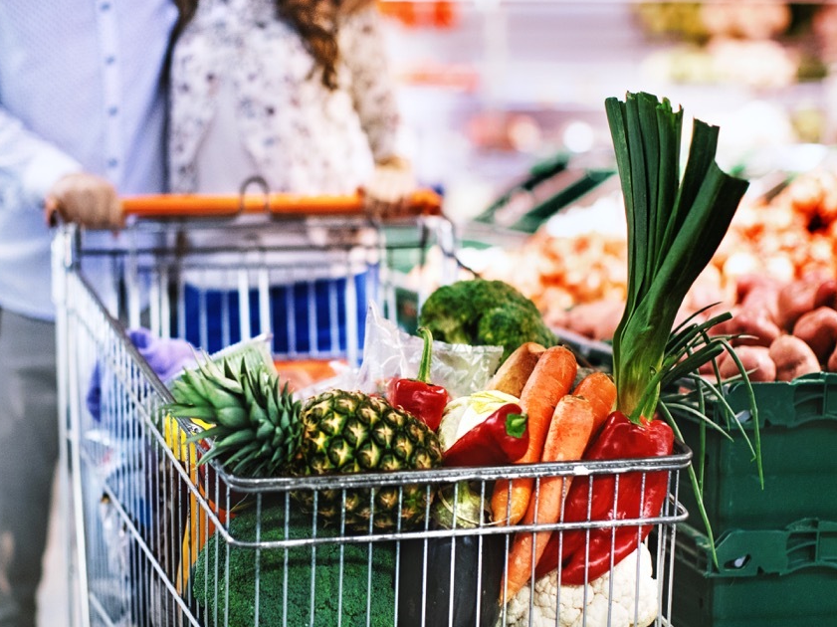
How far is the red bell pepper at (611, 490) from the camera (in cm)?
232.2
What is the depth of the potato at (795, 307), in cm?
293.3
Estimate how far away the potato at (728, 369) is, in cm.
272.4
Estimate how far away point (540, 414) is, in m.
2.395
